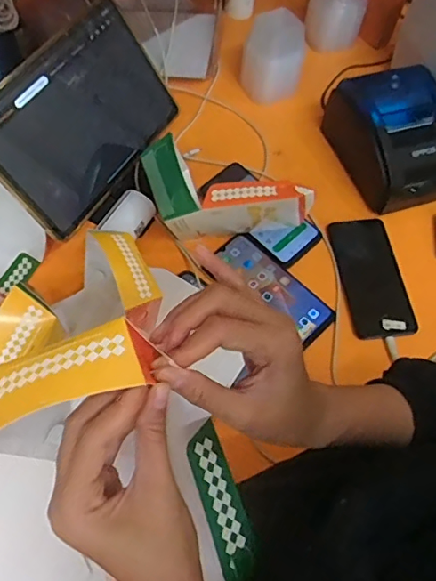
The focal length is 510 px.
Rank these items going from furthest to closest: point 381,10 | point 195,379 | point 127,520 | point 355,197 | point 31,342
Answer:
point 381,10 → point 355,197 → point 31,342 → point 195,379 → point 127,520

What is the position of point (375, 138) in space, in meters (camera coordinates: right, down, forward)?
(0.199, -0.192, 0.646)

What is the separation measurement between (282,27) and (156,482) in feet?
2.130

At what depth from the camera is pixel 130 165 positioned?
2.131 feet

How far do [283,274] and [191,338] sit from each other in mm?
370

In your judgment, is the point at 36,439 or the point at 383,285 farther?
the point at 383,285

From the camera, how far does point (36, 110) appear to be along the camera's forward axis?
2.060ft

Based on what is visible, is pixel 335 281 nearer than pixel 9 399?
No

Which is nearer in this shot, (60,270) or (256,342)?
(256,342)

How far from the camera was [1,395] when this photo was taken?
0.284 m

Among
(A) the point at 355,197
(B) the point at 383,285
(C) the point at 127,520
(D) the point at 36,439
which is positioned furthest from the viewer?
(A) the point at 355,197

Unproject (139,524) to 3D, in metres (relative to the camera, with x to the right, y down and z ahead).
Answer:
(-0.039, 0.114, 0.251)

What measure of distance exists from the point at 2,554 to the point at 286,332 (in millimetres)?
391

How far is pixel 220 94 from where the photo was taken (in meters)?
0.782

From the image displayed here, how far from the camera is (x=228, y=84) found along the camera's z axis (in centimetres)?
78.9

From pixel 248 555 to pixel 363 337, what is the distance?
340 mm

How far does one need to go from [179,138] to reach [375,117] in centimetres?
29.5

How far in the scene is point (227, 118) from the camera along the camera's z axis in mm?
780

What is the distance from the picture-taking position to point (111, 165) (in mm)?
702

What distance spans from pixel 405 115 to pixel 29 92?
0.464m

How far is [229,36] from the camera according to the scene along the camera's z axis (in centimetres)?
90.1

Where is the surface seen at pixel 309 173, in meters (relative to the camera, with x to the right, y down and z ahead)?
(0.130, -0.168, 0.733)

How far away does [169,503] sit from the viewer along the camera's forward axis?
0.867ft
